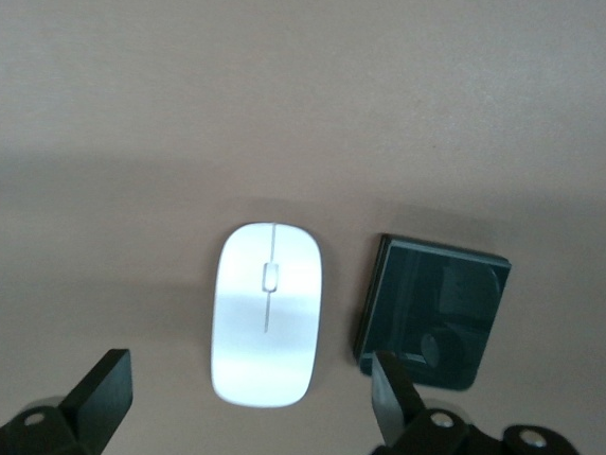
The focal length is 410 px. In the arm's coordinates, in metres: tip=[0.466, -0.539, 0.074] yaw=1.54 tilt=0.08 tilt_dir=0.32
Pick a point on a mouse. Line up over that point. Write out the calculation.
Mouse: at (266, 315)
Where the gripper would land: (255, 319)
Gap right in the image ≈ 0.006 m
Gap up in the image ≈ 0.002 m
Image right, in the arm's axes = (cos(yaw), sin(yaw)) = (cos(1.54), sin(1.54)) = (0.031, 1.000)
Image up, in the arm's axes = (-sin(yaw), cos(yaw)) = (-1.000, 0.031)
Move = gap right × image right + gap up × image up = 0.006 × (0.031, 1.000) + 0.002 × (-1.000, 0.031) = (-0.002, 0.006) m
New position = tip + move = (0.466, -0.539) + (-0.002, 0.006) = (0.464, -0.533) m
Length of the move = √((-0.002)² + 0.006²) = 0.006 m
Already lined up (within 0.02 m)? 0.006 < 0.02, so yes
